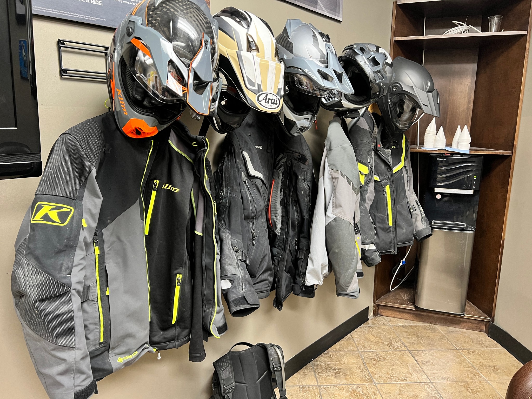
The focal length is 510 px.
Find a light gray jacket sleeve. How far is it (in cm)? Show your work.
Position in the image: (341, 211)
Opposite edges: (337, 117), (345, 296)
Apparent size = sqrt((345 - 337)**2 + (296 - 117)**2) = 179 px
Actual size ~ 67.8 cm
Distance from the camera = focal length * actual size / apparent size = 510 * 67.8 / 179 = 193.2 cm
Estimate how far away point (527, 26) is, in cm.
240.6
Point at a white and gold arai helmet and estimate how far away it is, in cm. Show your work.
Position in the image: (246, 68)
Opposite edges: (241, 123), (245, 11)
Apparent size = sqrt((245 - 241)**2 + (123 - 11)**2) = 112 px
Actual size ~ 32.5 cm
Distance from the camera = focal length * actual size / apparent size = 510 * 32.5 / 112 = 148.0 cm
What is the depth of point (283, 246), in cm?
190.6
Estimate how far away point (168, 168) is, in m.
1.497
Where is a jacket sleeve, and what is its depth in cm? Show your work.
Position in the image: (233, 239)
Opposite edges: (225, 140), (241, 315)
Apparent size = sqrt((241 - 225)**2 + (315 - 140)**2) = 176 px
Actual size ~ 56.9 cm
Distance from the camera = focal length * actual size / apparent size = 510 * 56.9 / 176 = 164.9 cm
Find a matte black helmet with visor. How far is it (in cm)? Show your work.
Position in the image: (409, 95)
Opposite edges: (399, 130), (417, 63)
Apparent size = sqrt((417 - 399)**2 + (130 - 63)**2) = 69 px
Actual size ~ 30.2 cm
Distance from the camera = focal length * actual size / apparent size = 510 * 30.2 / 69 = 223.2 cm
